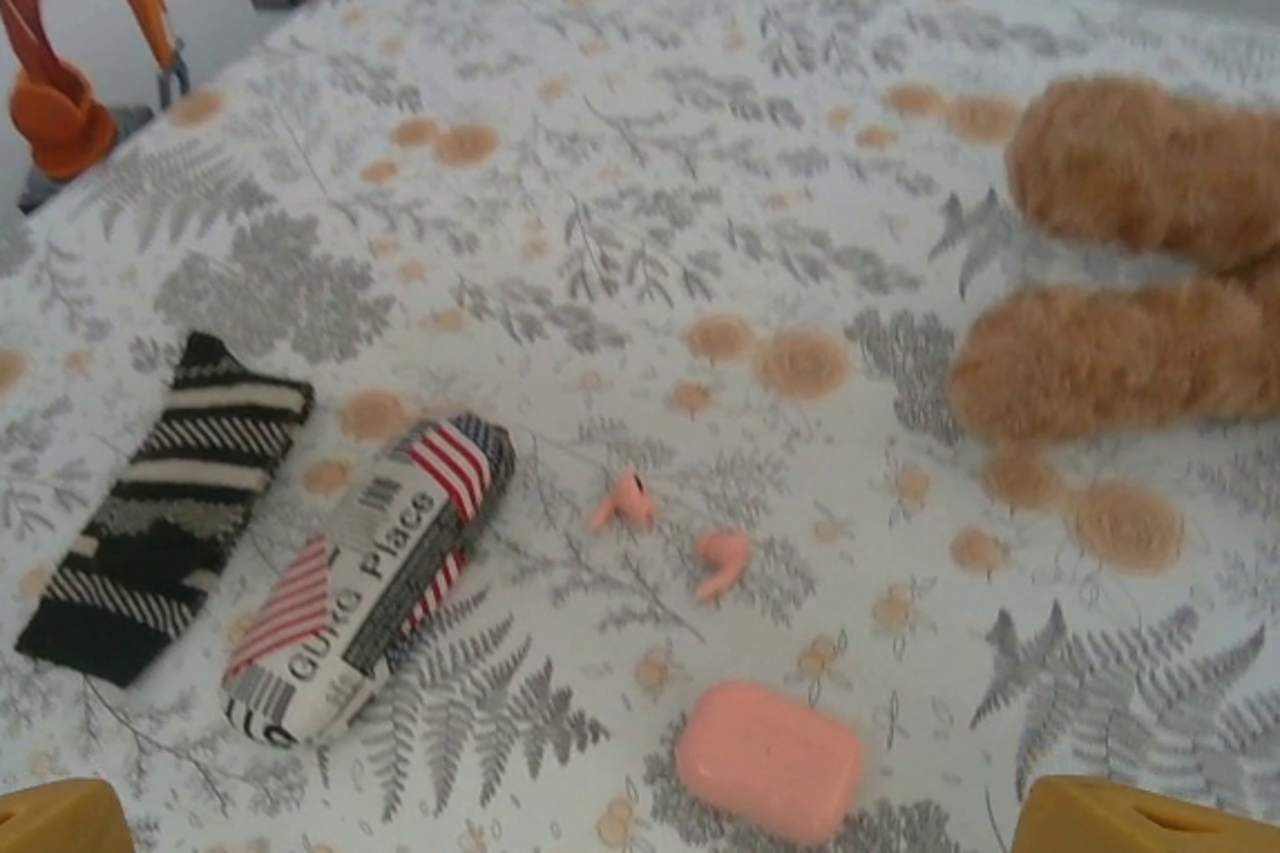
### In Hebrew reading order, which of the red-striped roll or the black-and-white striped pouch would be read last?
The black-and-white striped pouch

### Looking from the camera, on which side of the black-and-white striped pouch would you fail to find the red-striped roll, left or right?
Left

